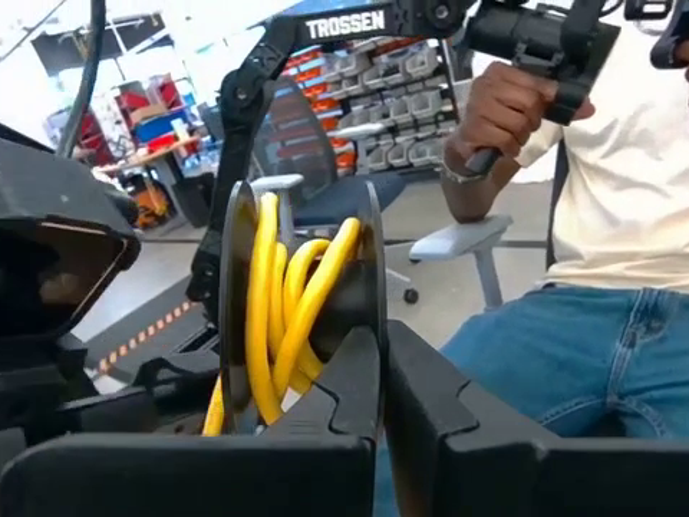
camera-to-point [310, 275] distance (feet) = 0.4
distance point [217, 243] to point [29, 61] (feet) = 17.2
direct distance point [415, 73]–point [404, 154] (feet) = 1.9
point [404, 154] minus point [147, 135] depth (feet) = -4.1
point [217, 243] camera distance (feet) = 2.3
